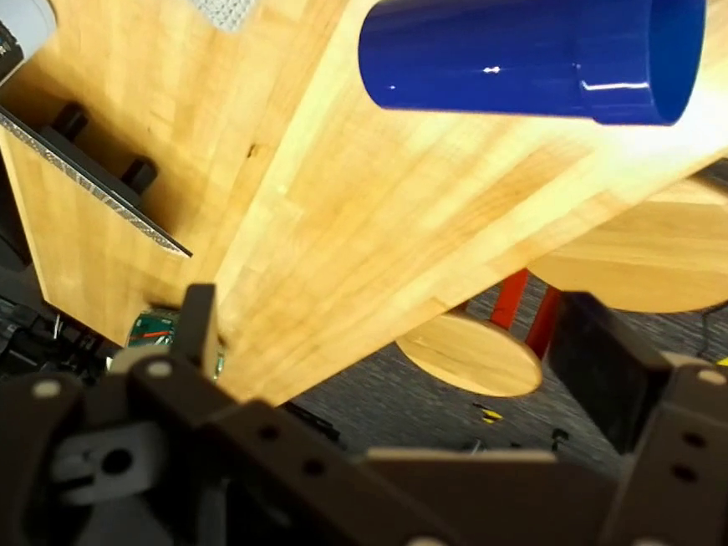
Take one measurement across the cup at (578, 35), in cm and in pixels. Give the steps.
True size: about 16.1 cm
Endpoints: (359, 35), (703, 35)
Apparent size = 703 - 359 = 344 px
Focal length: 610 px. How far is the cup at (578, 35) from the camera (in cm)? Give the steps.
Depth = focal length * true size / apparent size = 610 * 16.1 / 344 = 28.5 cm
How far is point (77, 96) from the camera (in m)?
0.673
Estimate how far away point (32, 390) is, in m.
0.102
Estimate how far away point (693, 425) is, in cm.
9.4
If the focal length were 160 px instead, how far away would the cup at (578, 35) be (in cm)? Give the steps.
Depth = focal length * true size / apparent size = 160 * 16.1 / 344 = 7.5 cm
